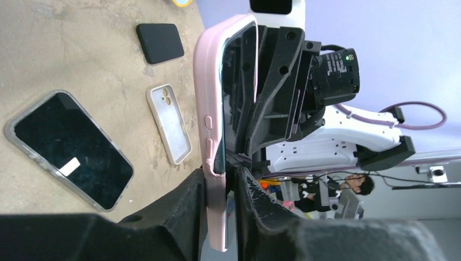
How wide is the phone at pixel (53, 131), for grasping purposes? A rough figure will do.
0.08 metres
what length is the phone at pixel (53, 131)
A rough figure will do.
0.15 metres
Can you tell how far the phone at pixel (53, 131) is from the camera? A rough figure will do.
0.24 metres
